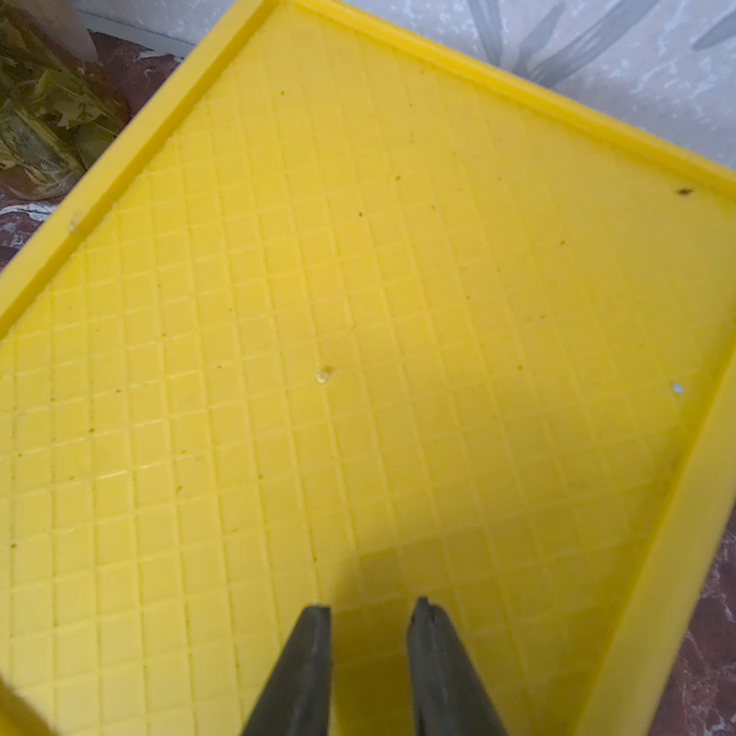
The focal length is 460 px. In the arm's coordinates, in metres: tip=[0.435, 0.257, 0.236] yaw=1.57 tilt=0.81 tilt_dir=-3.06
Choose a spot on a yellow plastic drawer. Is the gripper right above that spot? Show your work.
Yellow plastic drawer: at (377, 350)
Spot straight below the gripper: (372, 622)
Error right in the image ≈ 0.001 m
Error up in the image ≈ 0.059 m
Image right, in the arm's axes = (cos(yaw), sin(yaw)) = (cos(1.57), sin(1.57)) = (0.001, 1.000)
Image up, in the arm's axes = (-sin(yaw), cos(yaw)) = (-1.000, 0.001)
Move = error right · image right + error up · image up = 0.001 · (0.001, 1.000) + 0.059 · (-1.000, 0.001) = (-0.059, 0.001) m
New position = tip + move = (0.435, 0.257) + (-0.059, 0.001) = (0.376, 0.258) m
Distance to move = √((-0.059)² + 0.001²) = 0.059 m
Lined up (within 0.02 m)? 0.059 ≥ 0.02, so no
